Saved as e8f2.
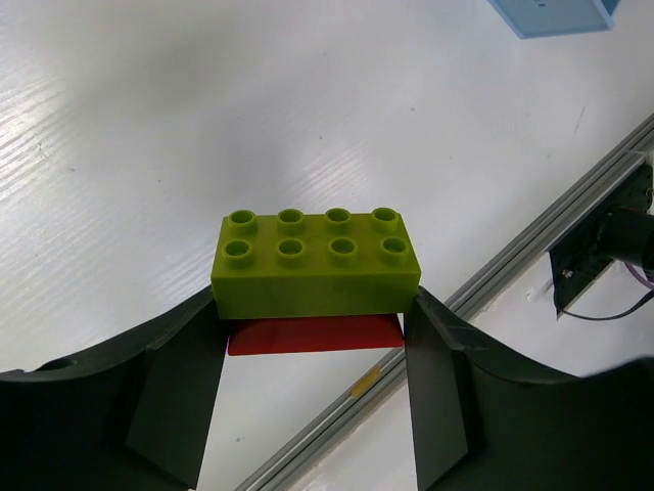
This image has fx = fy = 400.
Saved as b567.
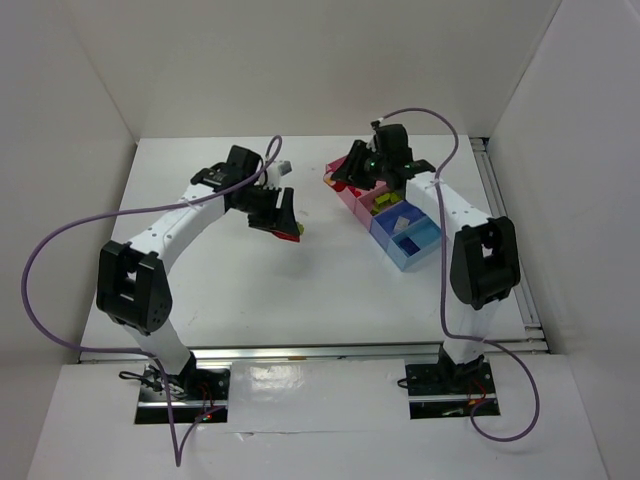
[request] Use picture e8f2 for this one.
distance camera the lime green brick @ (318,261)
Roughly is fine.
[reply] The camera sees the lime green brick @ (318,261) at a depth of 12 cm.
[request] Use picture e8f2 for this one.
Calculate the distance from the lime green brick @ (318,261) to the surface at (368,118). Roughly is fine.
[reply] The lime green brick @ (318,261) and the surface at (368,118) are 20 cm apart.
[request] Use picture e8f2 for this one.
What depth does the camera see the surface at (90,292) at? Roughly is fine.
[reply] The surface at (90,292) appears at a camera distance of 25 cm.
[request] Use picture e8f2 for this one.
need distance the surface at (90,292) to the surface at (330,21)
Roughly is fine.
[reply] A straight line from the surface at (90,292) to the surface at (330,21) would be 23 cm long.
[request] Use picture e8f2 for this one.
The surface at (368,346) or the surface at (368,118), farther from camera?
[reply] Of the surface at (368,346) and the surface at (368,118), the one farther from the camera is the surface at (368,118).
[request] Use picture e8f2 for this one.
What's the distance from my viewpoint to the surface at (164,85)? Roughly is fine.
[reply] Looking through the camera, the surface at (164,85) is about 23 cm away.
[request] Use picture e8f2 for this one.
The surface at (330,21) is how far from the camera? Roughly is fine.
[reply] The depth of the surface at (330,21) is 26 cm.
